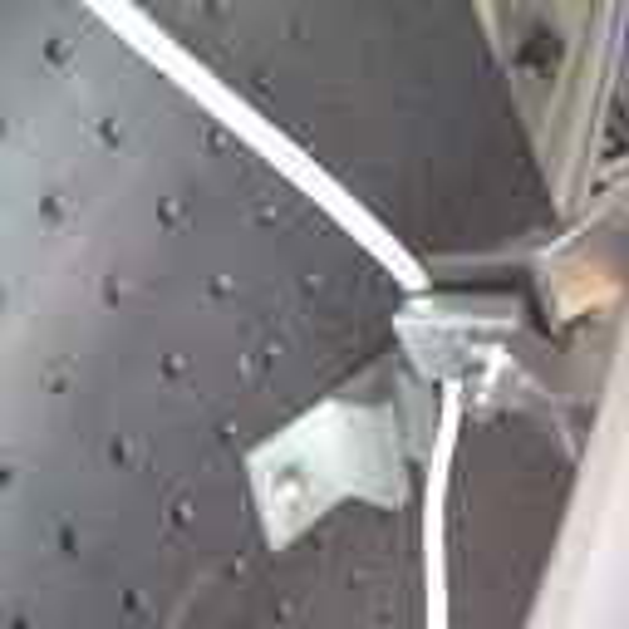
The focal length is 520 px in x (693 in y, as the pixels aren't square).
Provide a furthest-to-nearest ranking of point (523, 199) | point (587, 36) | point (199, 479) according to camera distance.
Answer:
point (587, 36), point (523, 199), point (199, 479)

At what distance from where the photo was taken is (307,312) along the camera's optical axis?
7.28 inches

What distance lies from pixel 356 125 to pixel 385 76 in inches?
1.02

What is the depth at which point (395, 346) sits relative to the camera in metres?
0.212

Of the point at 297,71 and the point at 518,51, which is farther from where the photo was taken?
the point at 518,51

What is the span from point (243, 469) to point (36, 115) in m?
0.104

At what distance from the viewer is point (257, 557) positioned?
173 millimetres

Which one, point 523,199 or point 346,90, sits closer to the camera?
point 346,90

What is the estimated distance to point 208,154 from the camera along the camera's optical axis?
0.528 ft

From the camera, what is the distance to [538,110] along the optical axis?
55.6 centimetres

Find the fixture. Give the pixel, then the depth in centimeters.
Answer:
(331, 454), 18.9 centimeters

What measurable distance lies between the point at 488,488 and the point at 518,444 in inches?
1.30

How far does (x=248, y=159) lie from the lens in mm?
170

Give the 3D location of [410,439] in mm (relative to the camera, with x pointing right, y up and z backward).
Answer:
(38, -35, -195)

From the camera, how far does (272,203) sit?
0.577ft

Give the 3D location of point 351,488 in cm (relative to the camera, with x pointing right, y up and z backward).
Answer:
(1.5, -4.8, -19.1)

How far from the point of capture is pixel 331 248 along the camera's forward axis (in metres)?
0.191
